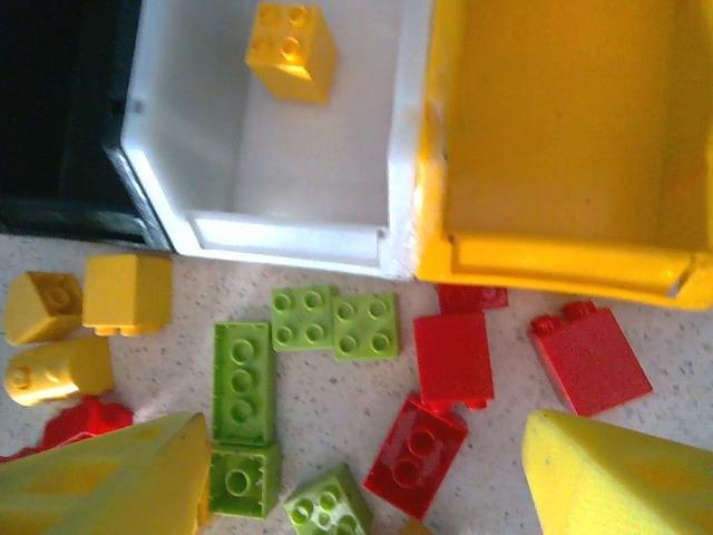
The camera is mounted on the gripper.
Sideways adjustment for the black bin at <56, 112> in centimeters? Round it. Tell me briefly. Answer: From here, 19cm left.
Sideways adjustment for the white bin at <313, 167> in centimeters? Round it. Tell me briefly. Answer: From here, 3cm left.
Sideways adjustment for the yellow bin at <557, 124> in centimeters? Round it. Tell me briefly. Answer: From here, 10cm right.
need to line up on the red brick at <414, 455>, how much each way
Give it in centimeters. Round it. Tell me briefly. Answer: Move 2cm right and 9cm down.
Does pointing the jaws straight at the white bin at <313, 167> require an upward or a downward shift in the gripper camera image? Tell me briefly. Answer: Up, in the camera frame.
How far forward, along the gripper's axis, is the white bin at <313, 167> from the tips of the jaws in centimeters? Round it. Tell me briefly. Answer: 17cm.
